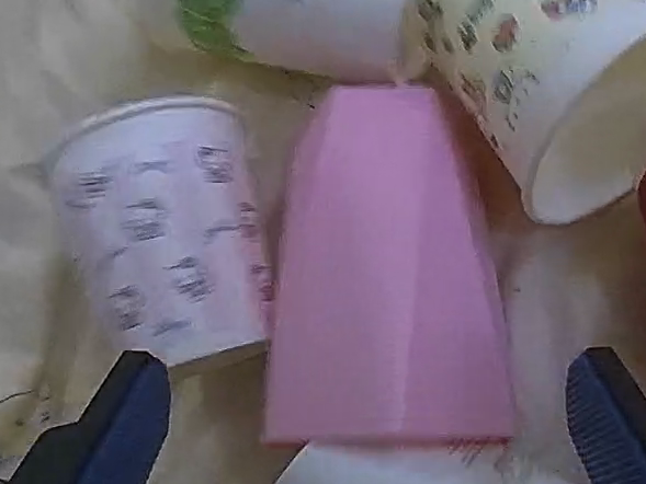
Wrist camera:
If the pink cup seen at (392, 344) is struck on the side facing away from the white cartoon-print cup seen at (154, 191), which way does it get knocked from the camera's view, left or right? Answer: Left.
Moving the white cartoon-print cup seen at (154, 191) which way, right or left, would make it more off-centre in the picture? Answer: Left.
